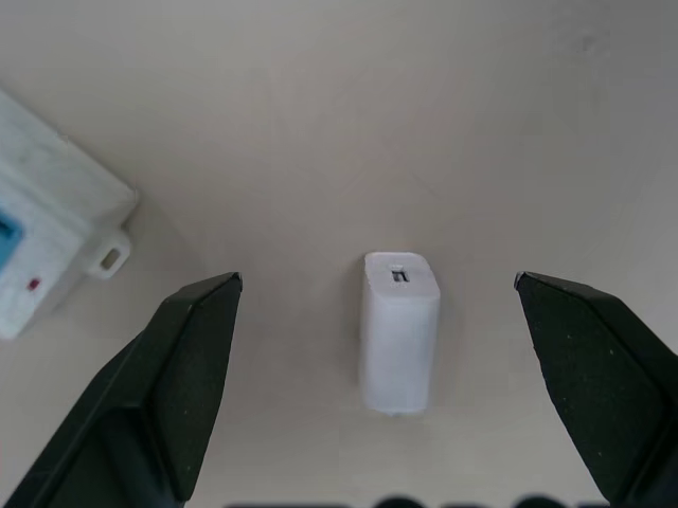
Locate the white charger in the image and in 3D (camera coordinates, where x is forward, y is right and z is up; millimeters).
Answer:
(398, 344), at (111, 16, -24)

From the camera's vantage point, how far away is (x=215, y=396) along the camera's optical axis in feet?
0.28

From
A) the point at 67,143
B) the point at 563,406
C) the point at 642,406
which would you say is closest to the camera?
the point at 642,406

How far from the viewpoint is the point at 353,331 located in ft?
0.45

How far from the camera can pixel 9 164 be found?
0.316 feet

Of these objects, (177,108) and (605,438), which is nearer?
(605,438)

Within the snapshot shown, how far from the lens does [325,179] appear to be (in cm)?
11.9

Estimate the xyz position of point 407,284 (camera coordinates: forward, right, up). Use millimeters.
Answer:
(111, 18, -8)

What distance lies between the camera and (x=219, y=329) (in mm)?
88

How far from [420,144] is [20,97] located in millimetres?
104

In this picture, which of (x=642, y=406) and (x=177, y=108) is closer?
(x=642, y=406)

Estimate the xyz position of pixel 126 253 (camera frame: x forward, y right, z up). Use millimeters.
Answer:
(119, -61, 1)

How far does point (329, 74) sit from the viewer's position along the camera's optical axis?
10.8cm

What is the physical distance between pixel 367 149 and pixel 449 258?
0.138 ft

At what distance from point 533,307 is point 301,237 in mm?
65

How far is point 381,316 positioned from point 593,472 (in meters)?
0.05

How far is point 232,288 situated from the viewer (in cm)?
9.6

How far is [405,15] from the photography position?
0.10 meters
